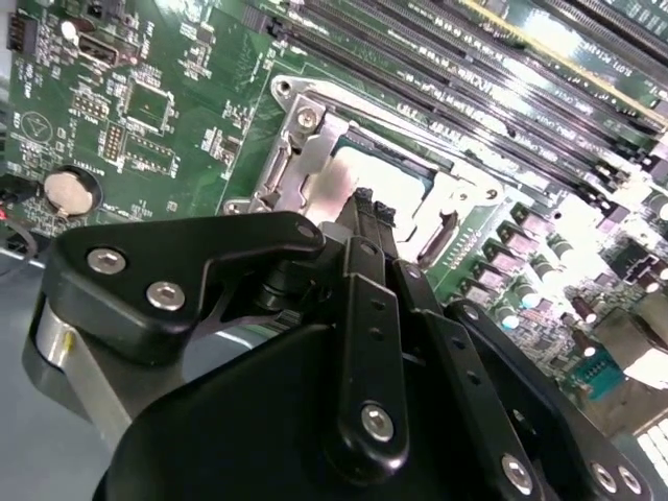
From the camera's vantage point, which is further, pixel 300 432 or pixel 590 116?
pixel 590 116

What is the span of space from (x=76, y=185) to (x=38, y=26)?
59mm

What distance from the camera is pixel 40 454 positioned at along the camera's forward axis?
13.4 cm

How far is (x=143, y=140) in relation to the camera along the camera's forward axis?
167mm

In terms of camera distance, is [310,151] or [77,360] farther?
[310,151]

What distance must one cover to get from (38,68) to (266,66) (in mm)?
87

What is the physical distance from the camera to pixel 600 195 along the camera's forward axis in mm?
158

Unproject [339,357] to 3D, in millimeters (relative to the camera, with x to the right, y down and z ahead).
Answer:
(1, 19, 74)

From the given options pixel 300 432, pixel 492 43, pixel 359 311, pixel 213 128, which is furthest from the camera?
pixel 213 128

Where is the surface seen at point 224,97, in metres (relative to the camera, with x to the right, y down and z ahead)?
(-0.041, -0.057, 0.157)

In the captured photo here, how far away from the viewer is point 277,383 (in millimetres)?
70

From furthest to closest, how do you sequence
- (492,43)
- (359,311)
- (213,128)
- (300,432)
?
(213,128), (492,43), (359,311), (300,432)

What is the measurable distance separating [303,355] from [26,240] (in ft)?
0.53

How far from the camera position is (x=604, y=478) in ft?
0.25

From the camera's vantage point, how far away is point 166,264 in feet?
0.26

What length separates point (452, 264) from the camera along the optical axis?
191 millimetres

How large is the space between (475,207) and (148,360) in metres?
0.14

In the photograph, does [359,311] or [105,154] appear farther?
[105,154]

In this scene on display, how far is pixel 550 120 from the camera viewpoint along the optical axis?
6.10 inches

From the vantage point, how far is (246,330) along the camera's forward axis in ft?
0.70

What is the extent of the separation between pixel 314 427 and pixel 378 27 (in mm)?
130

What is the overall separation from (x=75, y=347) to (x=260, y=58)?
11.8 cm

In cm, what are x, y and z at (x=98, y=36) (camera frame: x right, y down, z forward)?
(-7.9, -7.2, 13.8)
